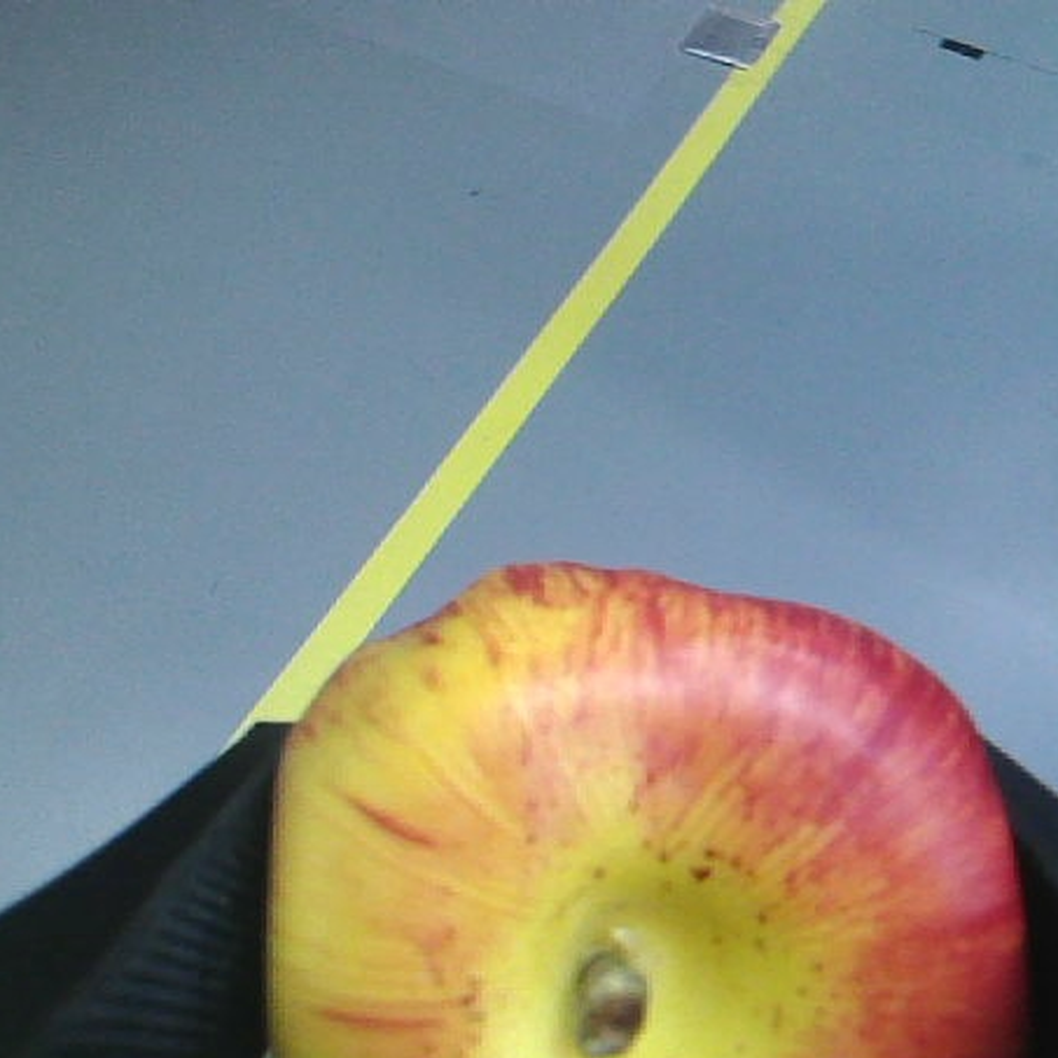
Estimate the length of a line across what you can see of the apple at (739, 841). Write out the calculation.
Actual span ≈ 5.8 cm
Edges: (274, 841), (1010, 841)
Span in pixels = 1010 − 274 = 736 px
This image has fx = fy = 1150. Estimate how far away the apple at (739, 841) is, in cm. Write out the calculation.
Depth = focal length × actual span / span in pixels = 1150 × 5.8 / 736 = 9.1 cm
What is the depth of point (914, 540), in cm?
131.7
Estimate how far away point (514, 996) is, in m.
0.086
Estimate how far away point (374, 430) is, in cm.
142.6
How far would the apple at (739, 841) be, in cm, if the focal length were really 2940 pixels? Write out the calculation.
Depth = focal length × actual span / span in pixels = 2940 × 5.8 / 736 = 23.2 cm
